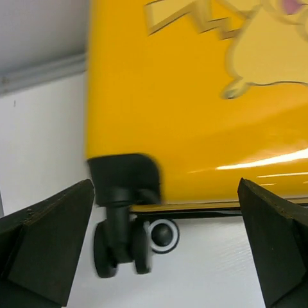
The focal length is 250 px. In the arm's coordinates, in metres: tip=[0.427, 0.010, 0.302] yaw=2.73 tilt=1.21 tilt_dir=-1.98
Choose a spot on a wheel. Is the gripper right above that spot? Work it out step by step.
Wheel: at (119, 247)
Where the gripper would land: (168, 203)
Error right in the picture ≈ -0.043 m
Error up in the picture ≈ -0.035 m
Picture right, in the arm's axes = (cos(yaw), sin(yaw)) = (cos(2.73), sin(2.73)) = (-0.916, 0.400)
Picture up, in the arm's axes = (-sin(yaw), cos(yaw)) = (-0.400, -0.916)
Move = error right × picture right + error up × picture up = -0.043 × (-0.916, 0.400) + (-0.035) × (-0.400, -0.916) = (0.053, 0.015) m
Goal = tip + move = (0.427, 0.010) + (0.053, 0.015) = (0.480, 0.025) m
Distance to move = √(0.053² + 0.015²) = 0.055 m
Lined up (within 0.02 m)? 0.055 ≥ 0.02, so no
